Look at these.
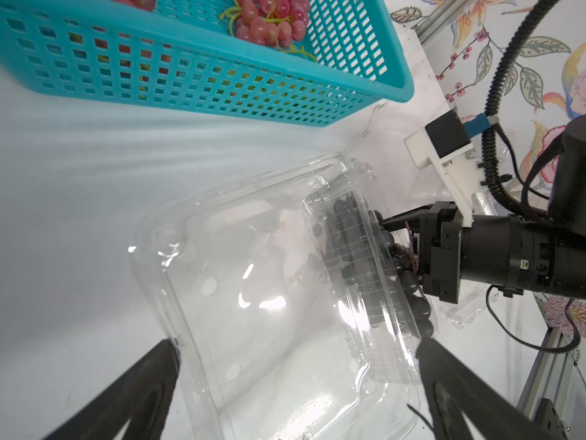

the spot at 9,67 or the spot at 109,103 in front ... The spot at 9,67.
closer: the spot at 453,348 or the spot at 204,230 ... The spot at 204,230.
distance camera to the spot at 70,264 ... 0.161 metres.
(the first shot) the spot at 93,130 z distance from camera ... 0.187 metres.
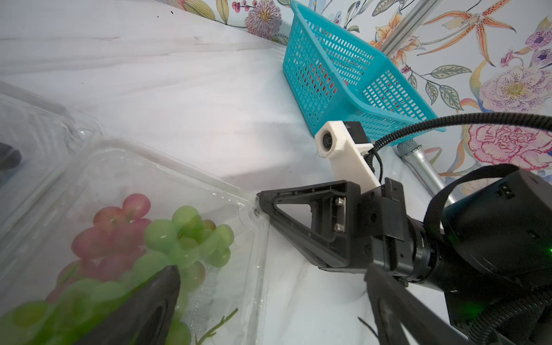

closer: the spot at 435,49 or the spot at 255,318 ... The spot at 255,318.
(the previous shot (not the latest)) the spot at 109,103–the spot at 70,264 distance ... 0.119 metres.
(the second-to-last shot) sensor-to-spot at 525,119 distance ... 0.512 metres.
